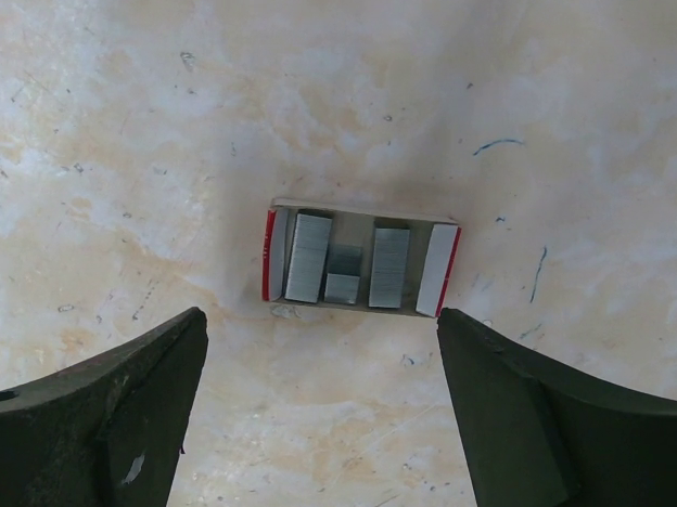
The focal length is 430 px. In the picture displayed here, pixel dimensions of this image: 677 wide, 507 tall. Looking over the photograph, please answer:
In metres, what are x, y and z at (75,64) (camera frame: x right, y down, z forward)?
(-0.085, -0.061, 0.136)

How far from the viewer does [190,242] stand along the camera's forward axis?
159 millimetres

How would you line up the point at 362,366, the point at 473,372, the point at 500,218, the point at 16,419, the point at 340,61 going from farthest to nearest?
the point at 362,366
the point at 500,218
the point at 340,61
the point at 473,372
the point at 16,419

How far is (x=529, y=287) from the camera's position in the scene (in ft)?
0.56

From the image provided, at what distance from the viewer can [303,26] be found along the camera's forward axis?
13.4 centimetres

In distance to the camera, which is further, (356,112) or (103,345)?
(103,345)

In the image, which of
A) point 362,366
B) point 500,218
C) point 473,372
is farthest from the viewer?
point 362,366

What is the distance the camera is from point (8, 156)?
0.478 ft

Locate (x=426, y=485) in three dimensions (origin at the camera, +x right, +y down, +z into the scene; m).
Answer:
(0.044, 0.115, 0.208)

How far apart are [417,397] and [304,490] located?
7.6 centimetres

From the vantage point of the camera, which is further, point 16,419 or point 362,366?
point 362,366

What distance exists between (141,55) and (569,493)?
0.16m

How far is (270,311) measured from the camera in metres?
0.17

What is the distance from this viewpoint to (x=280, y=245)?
0.496ft

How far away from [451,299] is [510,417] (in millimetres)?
81

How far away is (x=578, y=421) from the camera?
67 mm

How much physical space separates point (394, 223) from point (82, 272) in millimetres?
120

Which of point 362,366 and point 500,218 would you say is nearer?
point 500,218

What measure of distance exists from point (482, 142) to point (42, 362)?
196 millimetres

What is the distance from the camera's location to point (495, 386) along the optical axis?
0.328 feet

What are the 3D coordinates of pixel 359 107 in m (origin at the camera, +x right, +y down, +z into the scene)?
(0.007, -0.049, 0.143)

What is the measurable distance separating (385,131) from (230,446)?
15.5cm

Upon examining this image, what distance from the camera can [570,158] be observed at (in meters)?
0.15
